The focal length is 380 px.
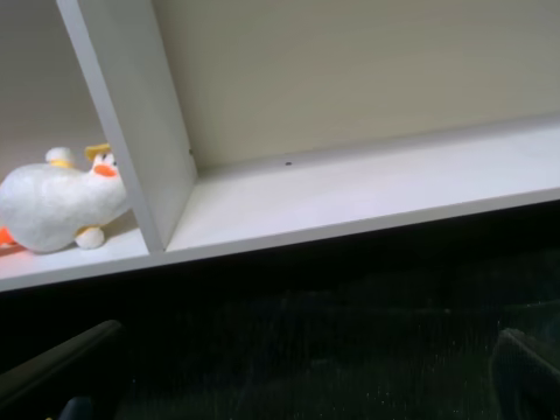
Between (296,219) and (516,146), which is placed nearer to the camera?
(296,219)

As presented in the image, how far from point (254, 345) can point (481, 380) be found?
0.561 ft

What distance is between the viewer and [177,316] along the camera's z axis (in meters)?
0.36

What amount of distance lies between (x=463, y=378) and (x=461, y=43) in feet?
1.15

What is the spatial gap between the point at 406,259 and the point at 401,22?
25.1cm

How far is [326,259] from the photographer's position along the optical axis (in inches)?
15.37

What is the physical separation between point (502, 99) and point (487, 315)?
0.28 m

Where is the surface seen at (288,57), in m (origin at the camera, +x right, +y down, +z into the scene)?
(0.010, -0.163, 0.410)

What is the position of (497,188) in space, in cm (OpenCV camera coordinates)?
(18.7, -1.9, 31.2)

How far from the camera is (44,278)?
1.042 feet

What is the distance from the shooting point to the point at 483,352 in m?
0.26

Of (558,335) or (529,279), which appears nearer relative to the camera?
(558,335)

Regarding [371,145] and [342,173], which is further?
[371,145]

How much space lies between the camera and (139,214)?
300 mm

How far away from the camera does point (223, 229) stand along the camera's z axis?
1.074 feet

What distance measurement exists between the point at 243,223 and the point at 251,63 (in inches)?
7.29

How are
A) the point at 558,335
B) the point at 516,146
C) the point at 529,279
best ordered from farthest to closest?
the point at 516,146
the point at 529,279
the point at 558,335

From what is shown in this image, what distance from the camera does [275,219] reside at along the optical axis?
1.070 ft

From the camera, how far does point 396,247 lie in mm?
383

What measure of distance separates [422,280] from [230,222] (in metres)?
0.18

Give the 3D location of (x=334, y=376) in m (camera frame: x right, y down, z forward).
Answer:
(0.040, 0.121, 0.274)

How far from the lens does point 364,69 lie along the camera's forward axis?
418 mm

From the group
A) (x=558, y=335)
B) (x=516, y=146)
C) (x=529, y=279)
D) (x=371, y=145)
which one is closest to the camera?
(x=558, y=335)
